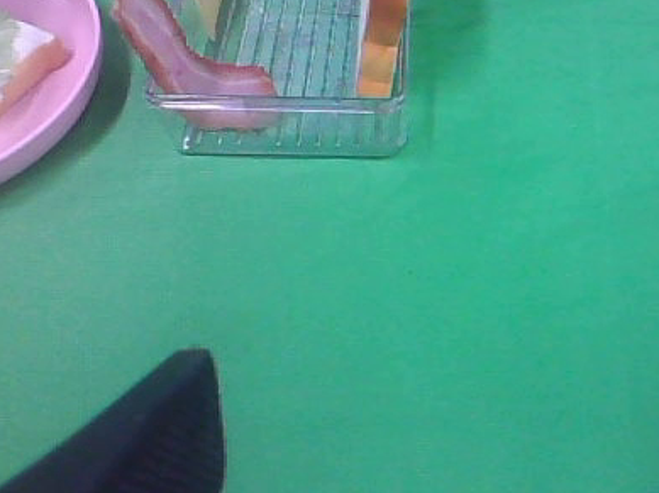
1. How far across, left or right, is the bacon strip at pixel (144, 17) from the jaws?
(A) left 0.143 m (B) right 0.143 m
A
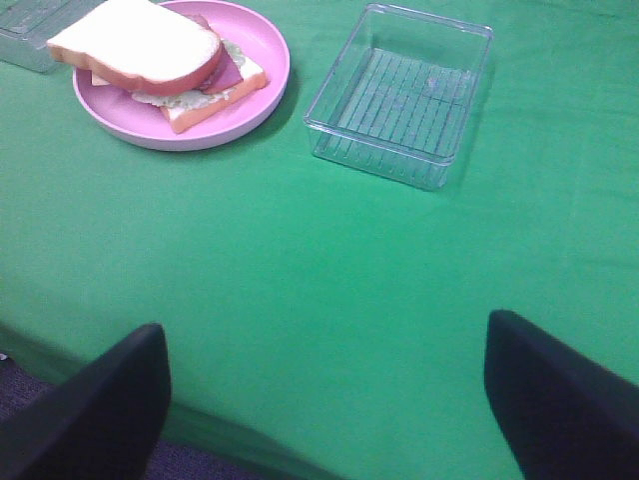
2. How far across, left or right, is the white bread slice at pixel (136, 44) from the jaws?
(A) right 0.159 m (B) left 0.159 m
B
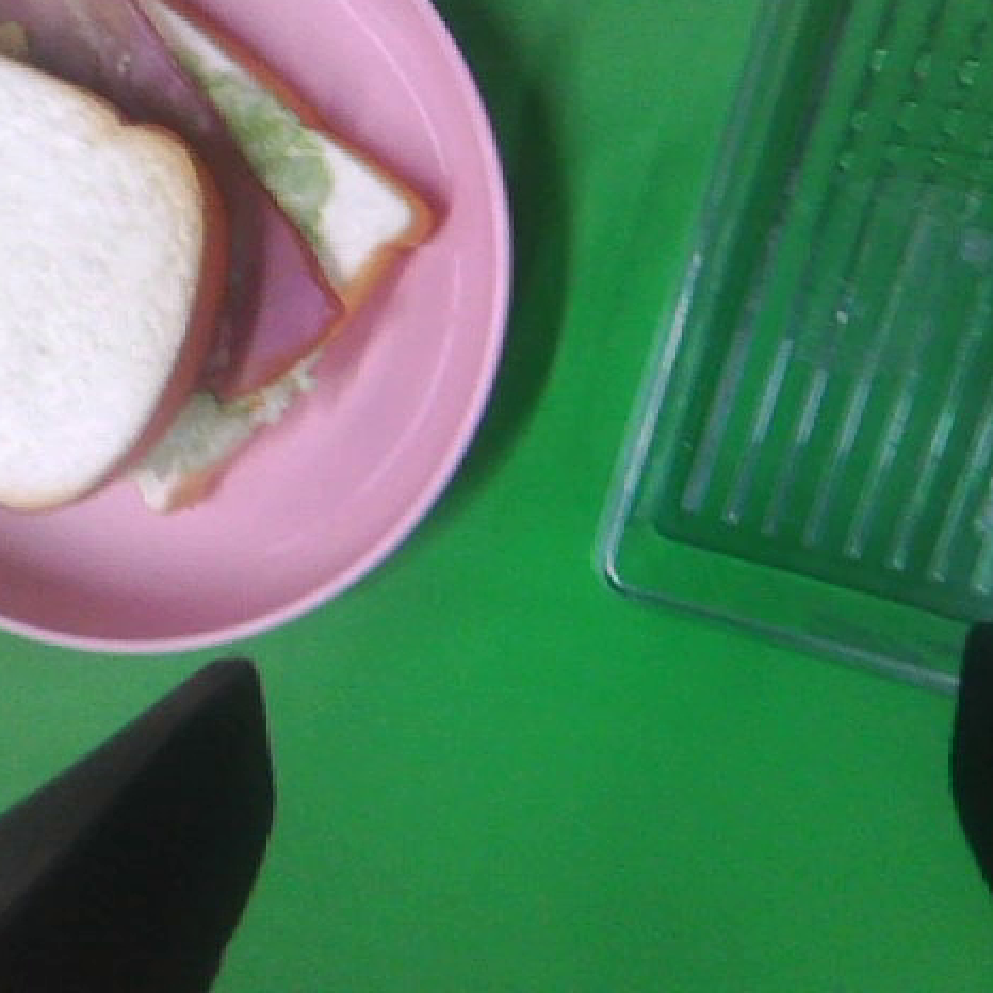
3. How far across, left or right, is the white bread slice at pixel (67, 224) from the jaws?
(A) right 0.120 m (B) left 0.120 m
B
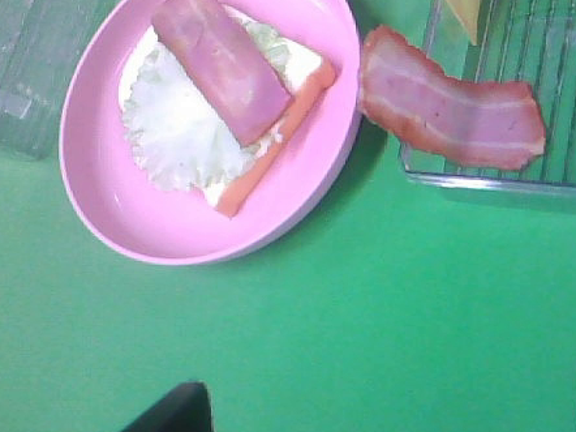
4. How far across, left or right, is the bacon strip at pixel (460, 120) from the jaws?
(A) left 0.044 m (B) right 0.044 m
B
